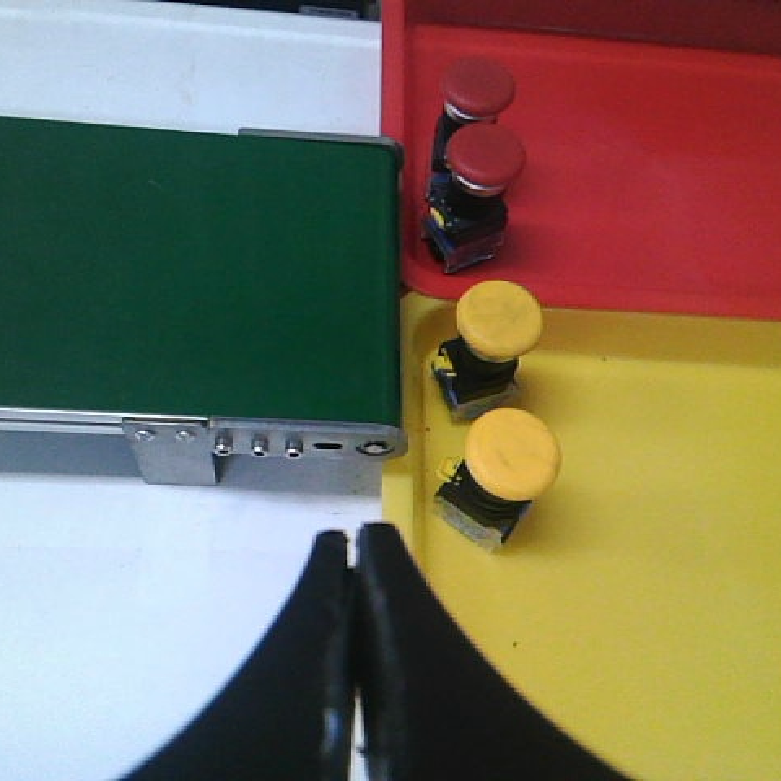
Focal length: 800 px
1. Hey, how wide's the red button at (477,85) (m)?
About 0.036 m.
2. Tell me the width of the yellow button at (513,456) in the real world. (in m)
About 0.036 m.
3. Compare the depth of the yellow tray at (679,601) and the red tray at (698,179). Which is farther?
The red tray.
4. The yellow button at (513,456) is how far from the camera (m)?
About 0.309 m.
